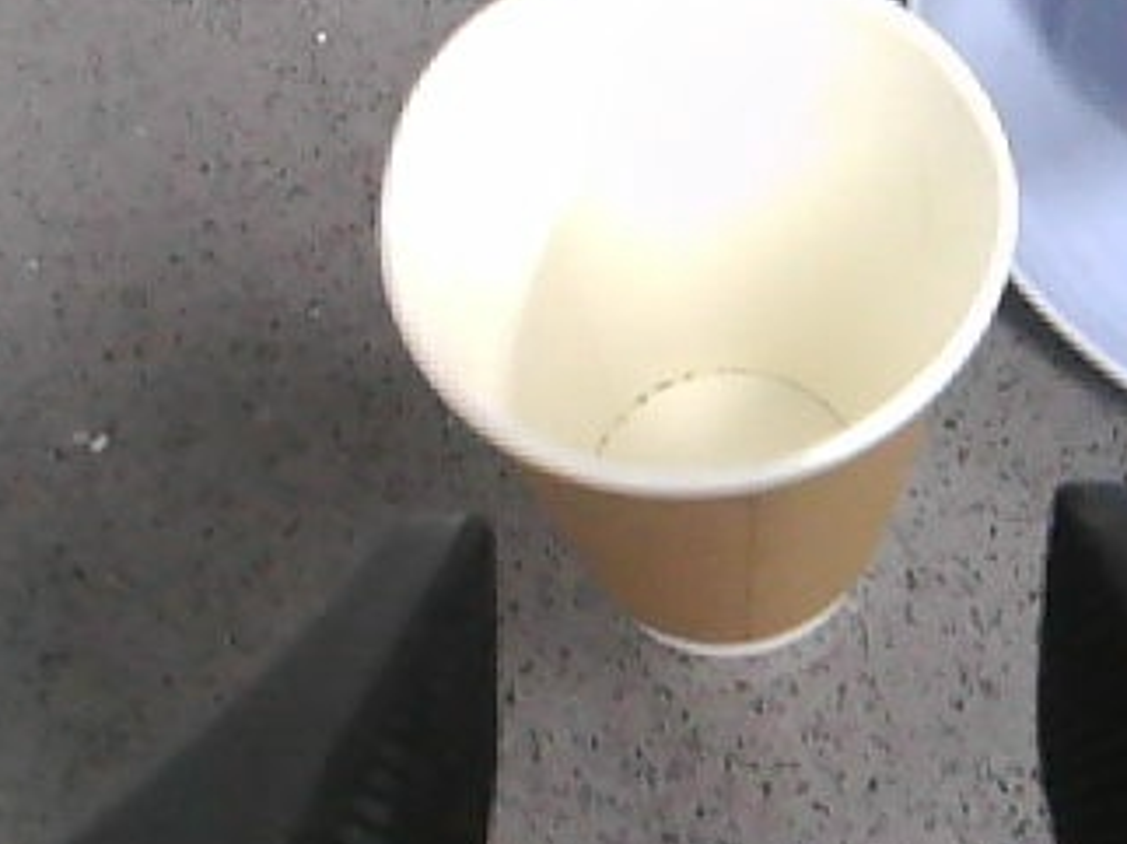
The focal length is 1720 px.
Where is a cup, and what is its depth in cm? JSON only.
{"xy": [705, 197], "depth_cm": 29.3}
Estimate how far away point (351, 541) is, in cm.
35.0
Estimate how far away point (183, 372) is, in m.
0.371
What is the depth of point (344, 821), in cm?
8.1
